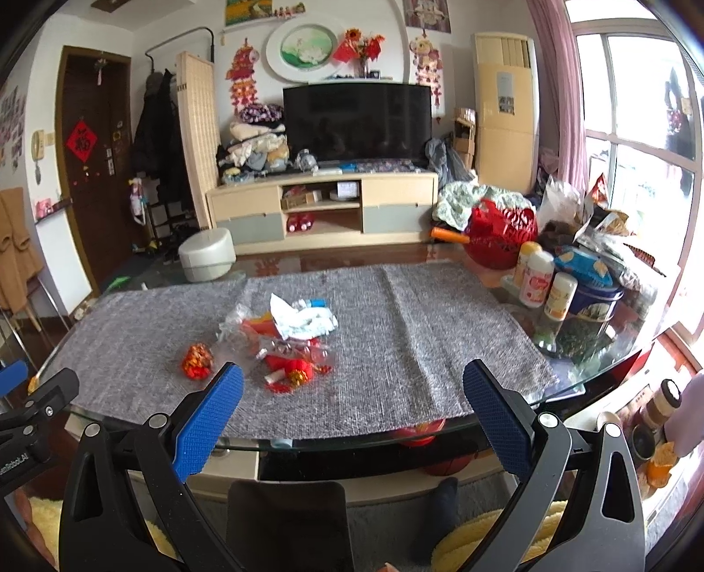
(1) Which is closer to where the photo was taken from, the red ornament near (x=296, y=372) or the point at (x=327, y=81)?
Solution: red ornament near (x=296, y=372)
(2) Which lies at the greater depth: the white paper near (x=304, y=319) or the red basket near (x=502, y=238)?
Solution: red basket
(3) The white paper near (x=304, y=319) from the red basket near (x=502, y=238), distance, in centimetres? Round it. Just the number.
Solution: 43
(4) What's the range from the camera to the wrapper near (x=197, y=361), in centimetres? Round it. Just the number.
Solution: 32
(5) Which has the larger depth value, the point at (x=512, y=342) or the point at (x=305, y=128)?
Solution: point at (x=305, y=128)
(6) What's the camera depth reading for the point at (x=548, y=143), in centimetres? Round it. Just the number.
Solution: 138
